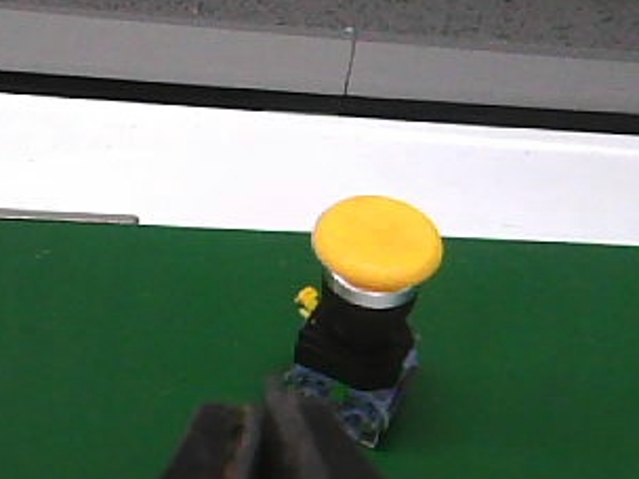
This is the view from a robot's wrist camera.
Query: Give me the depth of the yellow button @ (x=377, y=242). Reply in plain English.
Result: The camera is separated from the yellow button @ (x=377, y=242) by 29.0 cm.
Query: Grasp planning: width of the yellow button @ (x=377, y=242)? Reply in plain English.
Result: The yellow button @ (x=377, y=242) has a width of 3.6 cm.
